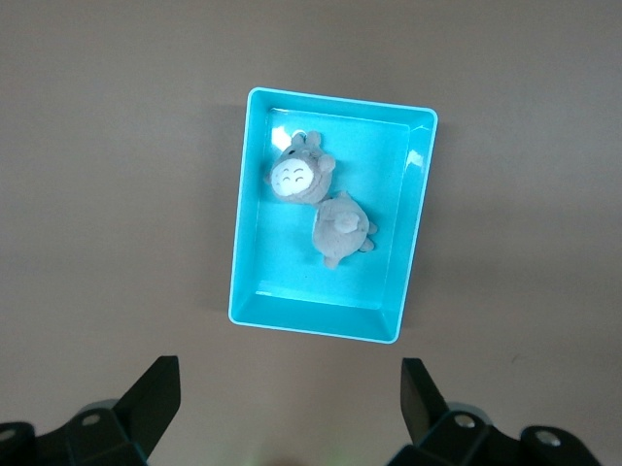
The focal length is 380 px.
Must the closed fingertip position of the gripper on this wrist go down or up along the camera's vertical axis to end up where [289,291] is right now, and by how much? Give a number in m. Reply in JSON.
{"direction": "down", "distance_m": 0.029}

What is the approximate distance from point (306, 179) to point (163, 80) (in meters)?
0.28

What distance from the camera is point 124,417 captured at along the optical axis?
0.378 ft

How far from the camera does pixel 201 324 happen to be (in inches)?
25.37

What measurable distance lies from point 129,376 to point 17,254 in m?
0.28

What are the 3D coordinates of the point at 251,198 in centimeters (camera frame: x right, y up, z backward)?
(-9.2, 5.7, -55.5)

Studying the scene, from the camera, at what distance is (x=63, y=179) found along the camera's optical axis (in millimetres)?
601

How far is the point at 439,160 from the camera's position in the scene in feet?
1.91

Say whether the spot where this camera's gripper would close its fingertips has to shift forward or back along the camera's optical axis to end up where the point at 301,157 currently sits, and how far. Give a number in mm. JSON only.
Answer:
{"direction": "forward", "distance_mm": 356}

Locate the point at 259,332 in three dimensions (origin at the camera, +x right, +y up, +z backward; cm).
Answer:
(-9.3, -16.3, -64.4)

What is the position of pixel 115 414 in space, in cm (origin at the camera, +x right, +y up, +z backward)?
(-6.2, -5.5, -11.6)

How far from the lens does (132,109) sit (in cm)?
57.8

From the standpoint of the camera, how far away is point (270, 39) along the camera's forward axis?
0.55 m

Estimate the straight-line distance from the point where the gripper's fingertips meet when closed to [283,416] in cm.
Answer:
57.6

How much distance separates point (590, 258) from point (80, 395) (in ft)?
2.98

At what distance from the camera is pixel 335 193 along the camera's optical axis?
1.950 feet

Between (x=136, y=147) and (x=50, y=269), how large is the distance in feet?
0.86

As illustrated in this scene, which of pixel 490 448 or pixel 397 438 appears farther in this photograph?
pixel 397 438

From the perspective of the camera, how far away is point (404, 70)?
558 millimetres

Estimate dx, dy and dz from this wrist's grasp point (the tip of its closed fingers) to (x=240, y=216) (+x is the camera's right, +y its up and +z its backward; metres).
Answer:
(-0.091, 0.091, -0.354)

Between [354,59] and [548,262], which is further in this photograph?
[548,262]

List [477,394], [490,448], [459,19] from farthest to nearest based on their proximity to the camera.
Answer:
[477,394] > [459,19] > [490,448]

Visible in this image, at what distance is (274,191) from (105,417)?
45.3 cm

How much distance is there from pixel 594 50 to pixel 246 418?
2.667 feet

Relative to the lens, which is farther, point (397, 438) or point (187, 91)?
point (397, 438)

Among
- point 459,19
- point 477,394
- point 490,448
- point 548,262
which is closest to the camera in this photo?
point 490,448

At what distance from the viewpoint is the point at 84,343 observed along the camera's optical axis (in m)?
0.66
